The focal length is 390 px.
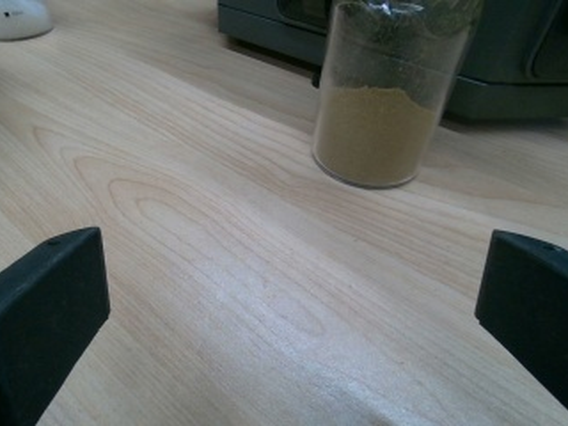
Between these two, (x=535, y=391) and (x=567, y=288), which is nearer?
(x=567, y=288)

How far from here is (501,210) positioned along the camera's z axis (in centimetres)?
16.1

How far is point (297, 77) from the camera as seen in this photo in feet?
0.785

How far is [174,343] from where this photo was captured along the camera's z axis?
110 mm

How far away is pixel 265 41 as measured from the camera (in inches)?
9.46

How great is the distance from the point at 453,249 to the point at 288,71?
0.508 feet

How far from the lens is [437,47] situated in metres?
0.131

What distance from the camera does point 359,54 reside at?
13.6 centimetres

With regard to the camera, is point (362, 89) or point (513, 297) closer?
point (513, 297)

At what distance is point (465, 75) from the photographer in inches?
7.28

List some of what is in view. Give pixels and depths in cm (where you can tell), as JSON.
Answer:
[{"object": "white jar", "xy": [15, 18]}, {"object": "tan jar", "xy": [387, 107], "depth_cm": 14.3}]

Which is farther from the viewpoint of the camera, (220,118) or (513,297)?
(220,118)

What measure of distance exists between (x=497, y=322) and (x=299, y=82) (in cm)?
18.3

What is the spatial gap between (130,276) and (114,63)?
17.6 centimetres

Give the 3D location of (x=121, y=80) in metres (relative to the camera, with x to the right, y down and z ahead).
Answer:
(-0.098, -0.080, 0.225)

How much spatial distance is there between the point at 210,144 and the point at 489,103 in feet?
0.435

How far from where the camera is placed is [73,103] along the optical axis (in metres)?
0.204

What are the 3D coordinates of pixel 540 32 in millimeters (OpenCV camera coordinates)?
(107, -75, 168)
